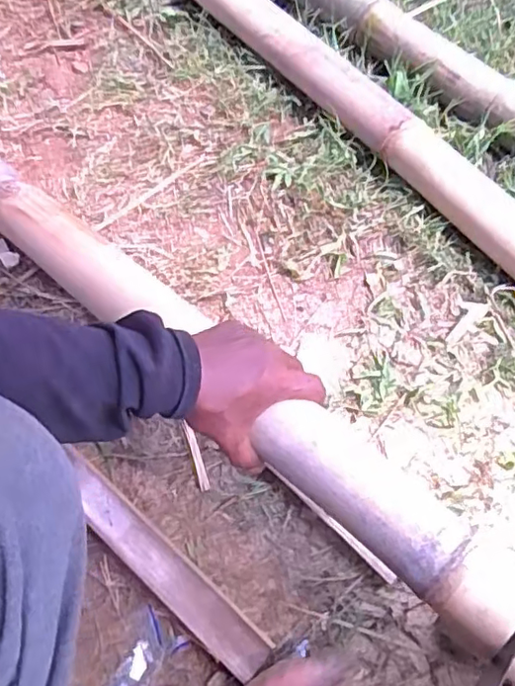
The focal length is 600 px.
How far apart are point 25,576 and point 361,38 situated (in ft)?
3.122

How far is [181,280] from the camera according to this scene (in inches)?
31.30

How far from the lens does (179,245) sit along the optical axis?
834mm

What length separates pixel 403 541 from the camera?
0.438 meters

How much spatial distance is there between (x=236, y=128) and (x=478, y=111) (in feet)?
1.215

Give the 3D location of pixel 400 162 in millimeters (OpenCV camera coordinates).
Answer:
(200, -250, 820)

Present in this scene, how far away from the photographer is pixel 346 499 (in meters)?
0.462

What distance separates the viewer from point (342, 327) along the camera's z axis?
75.8 cm

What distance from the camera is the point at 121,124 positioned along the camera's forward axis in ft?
3.180

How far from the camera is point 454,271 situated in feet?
2.589

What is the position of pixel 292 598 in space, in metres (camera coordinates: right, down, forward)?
(0.035, 0.253, 0.593)

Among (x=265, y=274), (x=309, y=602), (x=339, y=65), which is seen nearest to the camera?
(x=309, y=602)

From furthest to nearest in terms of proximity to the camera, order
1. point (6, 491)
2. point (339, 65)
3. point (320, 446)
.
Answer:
point (339, 65), point (320, 446), point (6, 491)

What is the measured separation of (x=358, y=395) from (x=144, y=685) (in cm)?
36.3

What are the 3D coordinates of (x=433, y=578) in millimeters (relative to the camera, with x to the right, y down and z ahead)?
(127, 170, 425)

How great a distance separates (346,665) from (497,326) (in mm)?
442

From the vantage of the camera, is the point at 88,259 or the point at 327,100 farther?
the point at 327,100

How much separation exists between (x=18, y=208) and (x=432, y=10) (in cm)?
80.7

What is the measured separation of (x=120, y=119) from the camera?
0.975m

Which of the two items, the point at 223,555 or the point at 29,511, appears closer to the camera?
the point at 29,511

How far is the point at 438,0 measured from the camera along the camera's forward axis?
1044 mm

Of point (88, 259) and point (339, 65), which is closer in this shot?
point (88, 259)

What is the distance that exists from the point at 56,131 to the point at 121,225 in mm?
232
